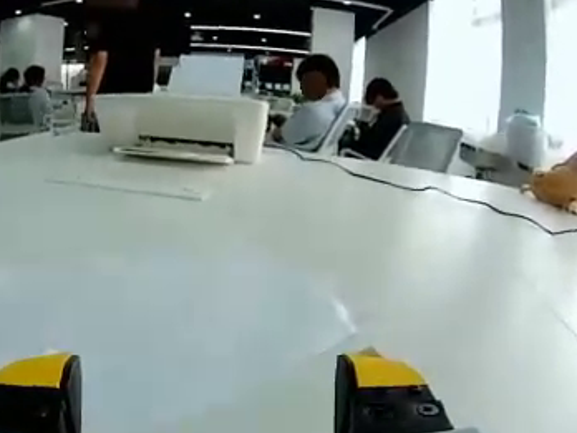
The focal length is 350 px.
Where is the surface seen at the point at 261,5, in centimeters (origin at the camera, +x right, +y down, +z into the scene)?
(-28.9, -349.8, 509.4)

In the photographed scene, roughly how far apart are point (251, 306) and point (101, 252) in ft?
0.530

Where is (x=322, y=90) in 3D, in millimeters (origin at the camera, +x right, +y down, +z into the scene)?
(214, -701, 1888)

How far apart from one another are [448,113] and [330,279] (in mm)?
3847

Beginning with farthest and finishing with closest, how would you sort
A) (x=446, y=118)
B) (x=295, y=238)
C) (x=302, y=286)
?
1. (x=446, y=118)
2. (x=295, y=238)
3. (x=302, y=286)

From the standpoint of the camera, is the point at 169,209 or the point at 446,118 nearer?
the point at 169,209

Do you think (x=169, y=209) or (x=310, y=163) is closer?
(x=169, y=209)

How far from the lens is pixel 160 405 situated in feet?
0.532

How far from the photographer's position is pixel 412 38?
4.380 meters

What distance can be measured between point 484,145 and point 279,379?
2.917m

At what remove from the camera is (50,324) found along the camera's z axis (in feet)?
0.643

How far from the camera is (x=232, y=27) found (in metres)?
5.182

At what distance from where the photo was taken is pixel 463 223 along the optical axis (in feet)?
1.929

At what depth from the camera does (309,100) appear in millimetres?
1927

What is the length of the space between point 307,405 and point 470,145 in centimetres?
301.5

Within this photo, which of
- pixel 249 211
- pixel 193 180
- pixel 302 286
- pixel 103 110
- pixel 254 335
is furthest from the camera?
pixel 103 110

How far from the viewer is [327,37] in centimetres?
517.8

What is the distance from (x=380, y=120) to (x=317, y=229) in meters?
2.271

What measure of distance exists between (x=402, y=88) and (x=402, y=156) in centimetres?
368.6

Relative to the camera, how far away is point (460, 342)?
0.256 m

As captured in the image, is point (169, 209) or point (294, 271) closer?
point (294, 271)

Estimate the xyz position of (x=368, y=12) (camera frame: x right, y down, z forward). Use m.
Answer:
(1.540, -3.353, 5.109)

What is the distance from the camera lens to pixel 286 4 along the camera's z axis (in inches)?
199.86
